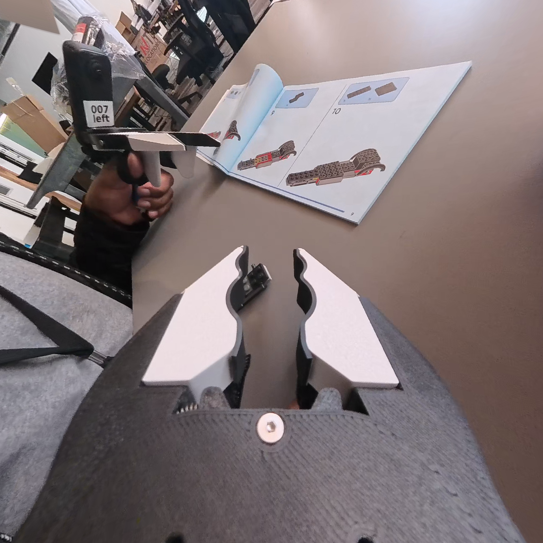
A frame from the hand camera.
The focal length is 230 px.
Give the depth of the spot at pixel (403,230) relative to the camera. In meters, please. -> 0.139
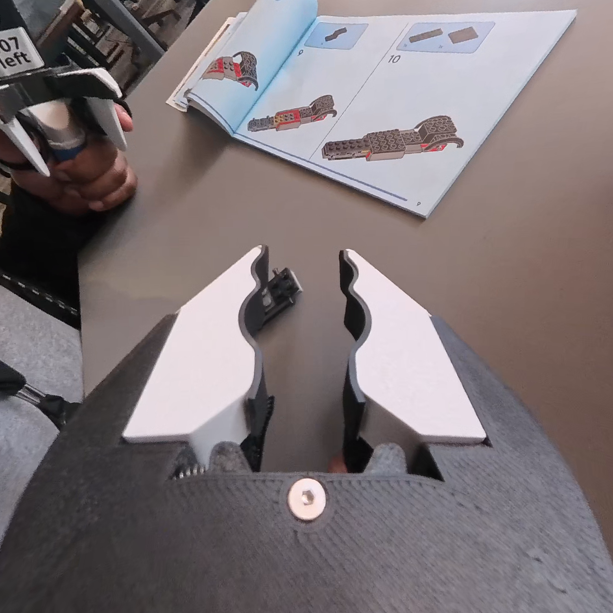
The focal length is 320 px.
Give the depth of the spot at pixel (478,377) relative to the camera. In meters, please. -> 0.078
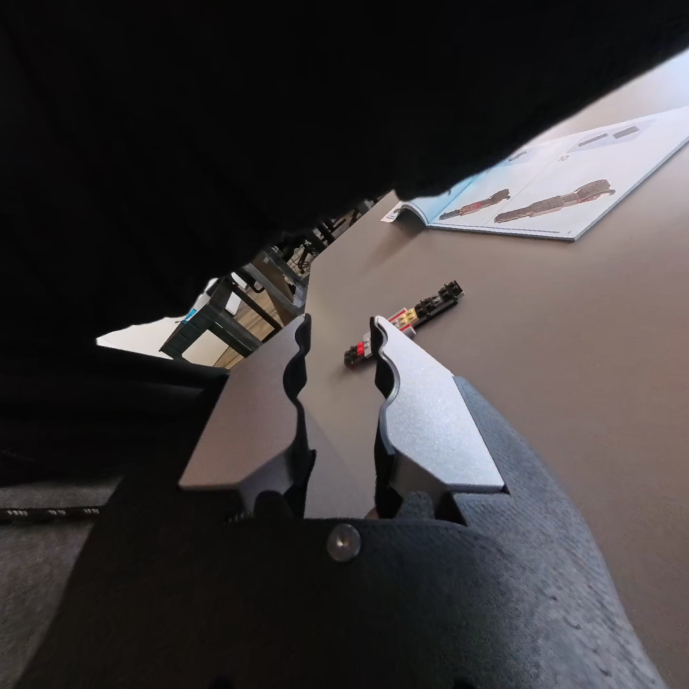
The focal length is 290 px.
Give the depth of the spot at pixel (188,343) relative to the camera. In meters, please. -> 1.764
